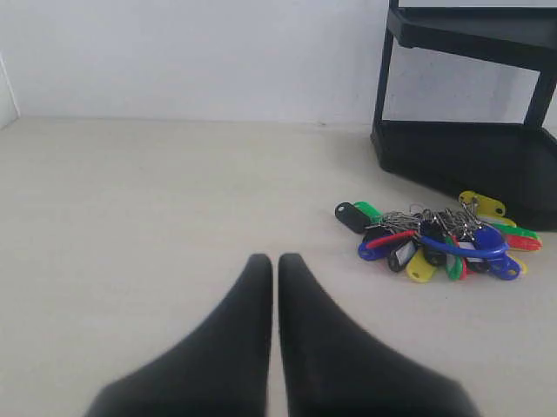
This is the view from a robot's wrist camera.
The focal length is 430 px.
### Where along the depth axis is pixel column 405, row 228, counting from the camera? Answer in a sentence.
The camera's distance to pixel column 405, row 228 comes out to 41.0 cm.

### In this image, is pixel column 410, row 132 over 31 cm away from the camera? True or false?
true

### depth from camera for pixel column 537, row 205
Use a full sentence.
The distance from the camera to pixel column 537, row 205 is 45.6 cm.

### What's the camera's distance to pixel column 33, row 296? Use a full sentence.
Pixel column 33, row 296 appears at a camera distance of 37.7 cm.

### Please report the distance between the lens and pixel column 476, row 90. Use a full sentence.
In this image, the depth of pixel column 476, row 90 is roughly 65.0 cm.

### distance camera pixel column 332, row 104
Use a full sentence.
In this image, the depth of pixel column 332, row 104 is roughly 68.6 cm.

### I'd like to know the distance between pixel column 405, row 228 and pixel column 33, row 296. Use a full sentence.
In the real scene, pixel column 405, row 228 and pixel column 33, row 296 are separated by 34.1 cm, point to point.

